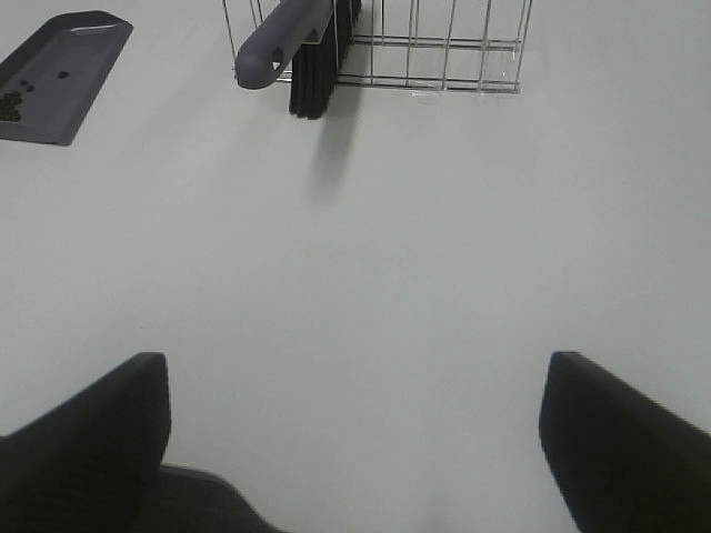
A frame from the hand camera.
<question>How far do I shift left or right to line up with the brush near (284,40)?
a. 4.4 cm to the right b. 4.4 cm to the left</question>
<answer>b.</answer>
<question>By how much should the gripper move forward to bring its tips level with the brush near (284,40)?
a. 33.2 cm b. 15.7 cm</question>
<answer>a.</answer>
<question>in the cam frame, jaws up or down toward the brush near (284,40)
a. up b. down</question>
<answer>a.</answer>
